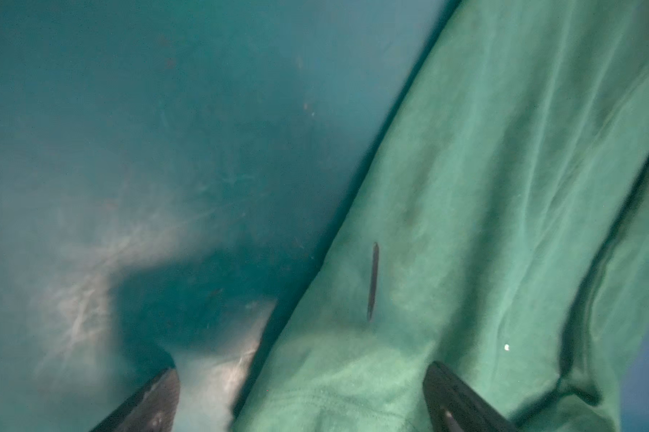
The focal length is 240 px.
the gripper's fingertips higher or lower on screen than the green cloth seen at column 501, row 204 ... Lower.
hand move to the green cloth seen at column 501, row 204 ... Right by 10.8 cm / up by 4.0 cm / forward by 5.5 cm.
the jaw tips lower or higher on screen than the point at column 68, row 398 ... Higher.
